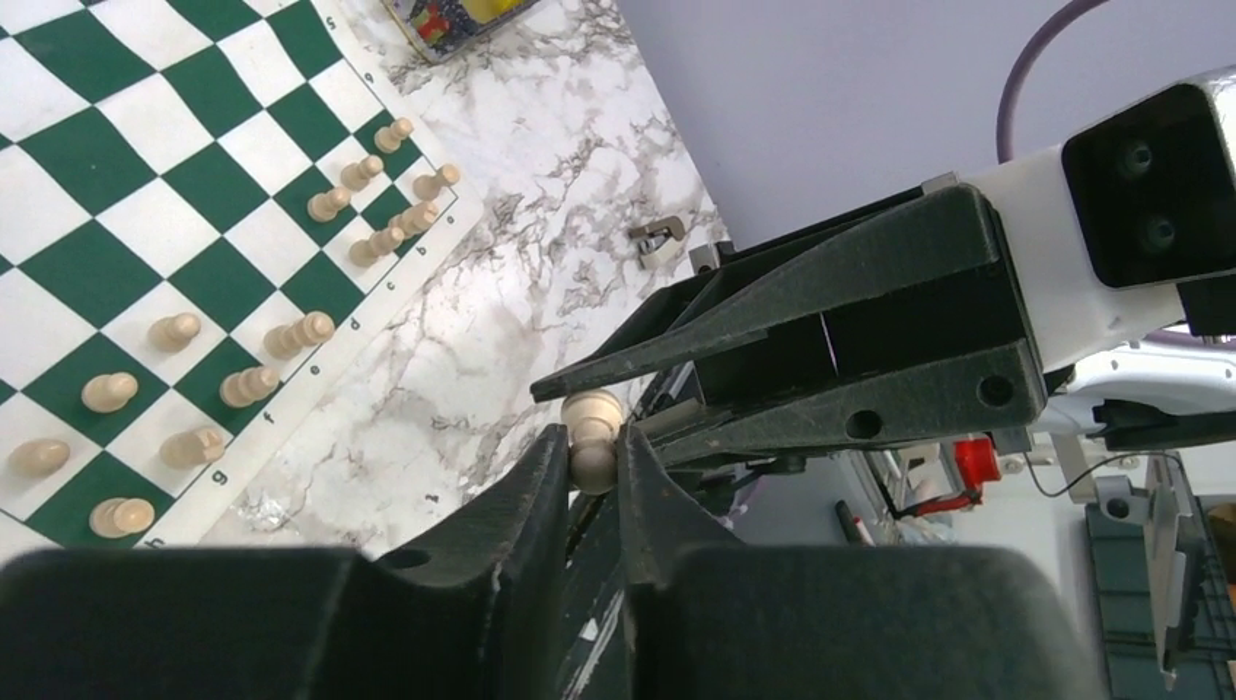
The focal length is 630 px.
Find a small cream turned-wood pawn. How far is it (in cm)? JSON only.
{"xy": [110, 390], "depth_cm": 26.1}
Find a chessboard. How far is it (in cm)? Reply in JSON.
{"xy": [194, 110], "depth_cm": 32.5}
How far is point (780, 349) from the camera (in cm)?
19.4
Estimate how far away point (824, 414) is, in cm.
16.5
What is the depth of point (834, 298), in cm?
16.4
